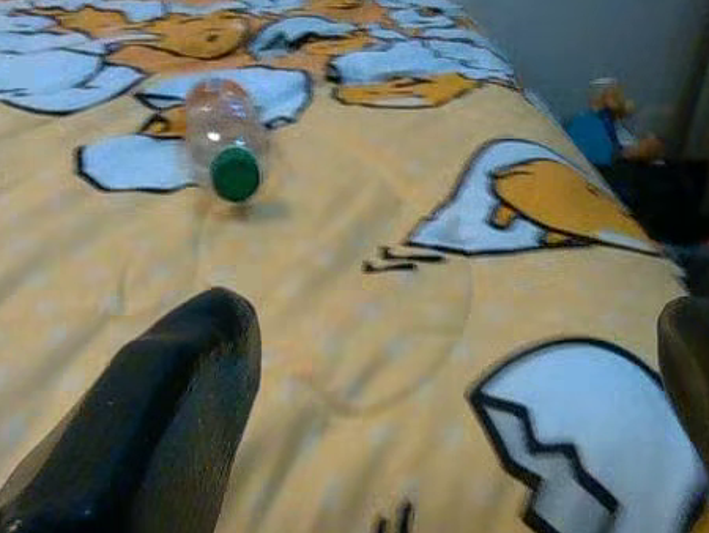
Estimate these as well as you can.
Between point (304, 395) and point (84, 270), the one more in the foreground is point (304, 395).
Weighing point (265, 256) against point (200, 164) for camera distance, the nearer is point (265, 256).
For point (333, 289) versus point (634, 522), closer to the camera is point (634, 522).
